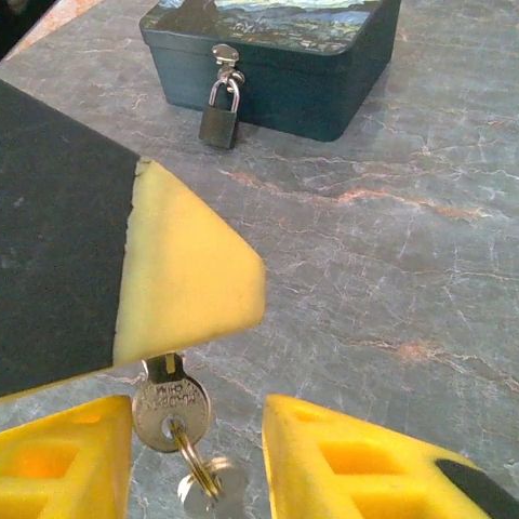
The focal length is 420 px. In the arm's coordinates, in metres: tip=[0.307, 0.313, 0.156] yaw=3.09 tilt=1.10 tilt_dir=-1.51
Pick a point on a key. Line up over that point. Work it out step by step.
Key: pixel (168, 406)
Spot straight below the gripper: (198, 414)
Error right in the image: about -0.007 m
Error up in the image: about 0.002 m
Image right, in the arm's axes = (cos(yaw), sin(yaw)) = (cos(3.09), sin(3.09)) = (-0.999, 0.052)
Image up, in the arm's axes = (-sin(yaw), cos(yaw)) = (-0.052, -0.999)
Move = error right * image right + error up * image up = -0.007 * (-0.999, 0.052) + 0.002 * (-0.052, -0.999) = (0.007, -0.002) m
Goal = tip + move = (0.307, 0.313) + (0.007, -0.002) = (0.314, 0.311) m
Length of the move = sqrt(0.007^2 + (-0.002)^2) = 0.007 m
Lined up before moving (within 0.02 m)? 0.007 < 0.02, so yes
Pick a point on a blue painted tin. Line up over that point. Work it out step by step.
Blue painted tin: pixel (322, 87)
Spot straight below the gripper: (198, 414)
Error right in the image: about 0.067 m
Error up in the image: about 0.231 m
Image right, in the arm's axes = (cos(yaw), sin(yaw)) = (cos(3.09), sin(3.09)) = (-0.999, 0.052)
Image up, in the arm's axes = (-sin(yaw), cos(yaw)) = (-0.052, -0.999)
Move = error right * image right + error up * image up = 0.067 * (-0.999, 0.052) + 0.231 * (-0.052, -0.999) = (-0.079, -0.227) m
Goal = tip + move = (0.307, 0.313) + (-0.079, -0.227) = (0.228, 0.086) m
Length of the move = sqrt((-0.079)^2 + (-0.227)^2) = 0.240 m
Lined up before moving (within 0.02 m)? 0.240 >= 0.02, so no
